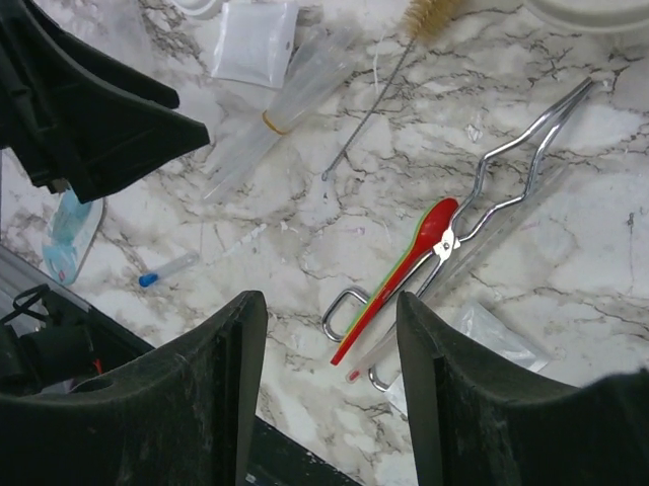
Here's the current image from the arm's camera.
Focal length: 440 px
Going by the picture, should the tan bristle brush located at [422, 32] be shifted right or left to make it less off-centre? left
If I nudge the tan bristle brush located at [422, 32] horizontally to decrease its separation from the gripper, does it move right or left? left
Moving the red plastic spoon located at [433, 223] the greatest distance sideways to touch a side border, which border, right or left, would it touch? left
